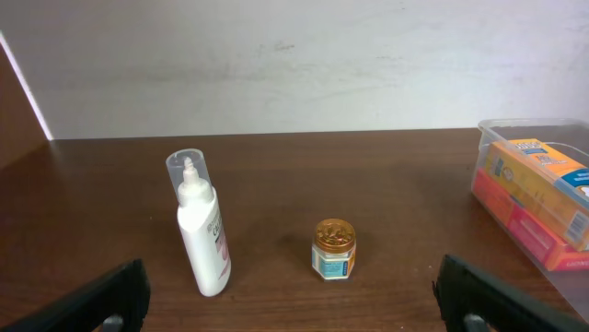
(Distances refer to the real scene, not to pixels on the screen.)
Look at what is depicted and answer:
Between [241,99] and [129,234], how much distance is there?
0.33m

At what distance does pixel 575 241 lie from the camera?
26.3cm

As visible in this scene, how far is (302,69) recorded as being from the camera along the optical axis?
0.56 metres

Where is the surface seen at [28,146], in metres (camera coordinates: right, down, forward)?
(-0.546, -0.042, 0.602)

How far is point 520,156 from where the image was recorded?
31.8 cm

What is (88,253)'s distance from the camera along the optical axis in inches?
13.70

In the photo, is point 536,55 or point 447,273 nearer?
point 447,273

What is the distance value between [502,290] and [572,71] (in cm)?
71.2

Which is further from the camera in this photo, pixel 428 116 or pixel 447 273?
pixel 428 116

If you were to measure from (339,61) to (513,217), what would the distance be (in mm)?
373

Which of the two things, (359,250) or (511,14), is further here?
(511,14)

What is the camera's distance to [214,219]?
0.822 feet

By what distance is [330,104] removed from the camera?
1.955ft

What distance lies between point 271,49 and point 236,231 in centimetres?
34.3

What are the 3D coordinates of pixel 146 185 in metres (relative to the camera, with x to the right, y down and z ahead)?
(-0.237, 0.030, 0.472)

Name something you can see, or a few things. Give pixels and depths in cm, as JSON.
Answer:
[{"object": "bottle", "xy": [204, 242], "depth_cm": 24.9}, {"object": "orange box", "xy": [543, 185], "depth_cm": 29.4}]

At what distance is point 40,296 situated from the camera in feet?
0.98

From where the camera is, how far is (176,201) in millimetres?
431
